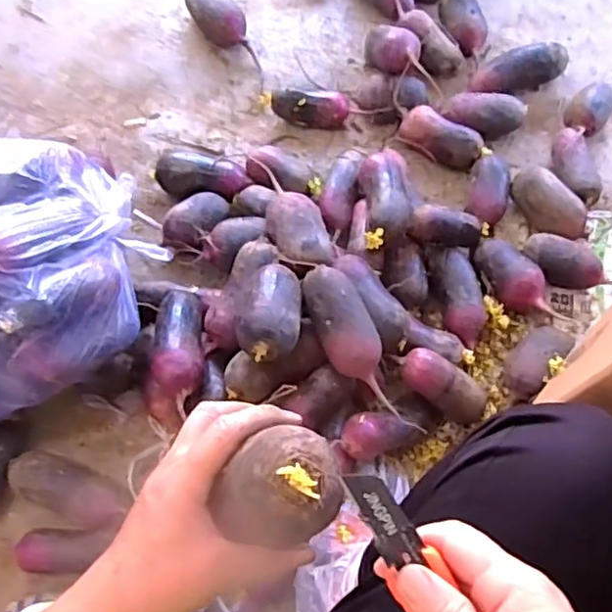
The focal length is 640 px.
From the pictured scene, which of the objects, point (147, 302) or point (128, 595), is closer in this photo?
point (128, 595)

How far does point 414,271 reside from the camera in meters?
0.801

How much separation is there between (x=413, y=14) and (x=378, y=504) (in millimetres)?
854

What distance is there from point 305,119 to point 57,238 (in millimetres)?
417

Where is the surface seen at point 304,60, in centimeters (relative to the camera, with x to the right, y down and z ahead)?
(-0.1, -37.4, 99.4)

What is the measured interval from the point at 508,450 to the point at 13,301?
18.51 inches

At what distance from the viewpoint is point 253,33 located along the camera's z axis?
1003 millimetres

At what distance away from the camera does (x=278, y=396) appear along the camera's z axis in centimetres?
71.1

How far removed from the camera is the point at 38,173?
26.17 inches

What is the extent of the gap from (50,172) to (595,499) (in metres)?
0.588

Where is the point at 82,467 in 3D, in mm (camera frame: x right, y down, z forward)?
(-257, 188, 739)

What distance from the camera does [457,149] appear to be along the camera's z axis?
2.898 feet

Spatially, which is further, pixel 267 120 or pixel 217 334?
pixel 267 120

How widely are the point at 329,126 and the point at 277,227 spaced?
0.252 metres

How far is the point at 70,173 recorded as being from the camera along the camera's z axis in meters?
0.694

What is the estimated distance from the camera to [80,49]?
3.288 feet

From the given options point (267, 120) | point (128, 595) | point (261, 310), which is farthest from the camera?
point (267, 120)

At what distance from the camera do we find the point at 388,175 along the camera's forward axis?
800mm

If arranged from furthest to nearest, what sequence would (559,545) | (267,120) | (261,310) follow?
(267,120) > (261,310) > (559,545)

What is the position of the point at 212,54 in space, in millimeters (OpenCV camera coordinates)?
(-139, -379, 992)

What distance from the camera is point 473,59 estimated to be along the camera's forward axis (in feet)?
3.177

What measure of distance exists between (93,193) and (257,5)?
49.7 centimetres

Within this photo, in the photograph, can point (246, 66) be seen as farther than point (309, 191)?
Yes
